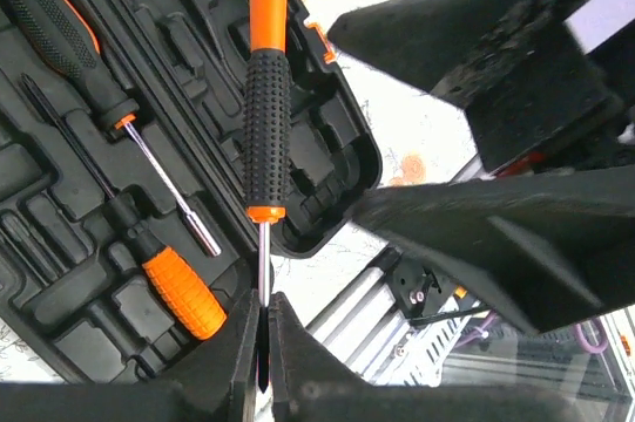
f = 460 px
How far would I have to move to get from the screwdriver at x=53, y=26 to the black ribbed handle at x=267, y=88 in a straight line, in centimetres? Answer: 19.1cm
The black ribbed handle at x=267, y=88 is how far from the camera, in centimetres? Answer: 12.0cm
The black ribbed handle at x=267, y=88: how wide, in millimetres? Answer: 12mm
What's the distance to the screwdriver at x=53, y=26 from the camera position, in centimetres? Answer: 24.7cm
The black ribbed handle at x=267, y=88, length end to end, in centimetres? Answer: 4.2cm
